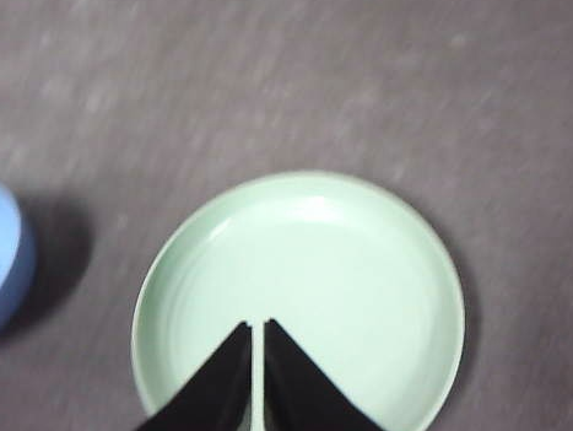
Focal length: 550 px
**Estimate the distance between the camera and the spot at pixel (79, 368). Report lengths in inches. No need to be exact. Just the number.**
15

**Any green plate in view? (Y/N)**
Y

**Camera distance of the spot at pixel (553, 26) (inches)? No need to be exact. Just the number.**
17

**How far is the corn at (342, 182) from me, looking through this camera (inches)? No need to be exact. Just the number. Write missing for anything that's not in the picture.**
missing

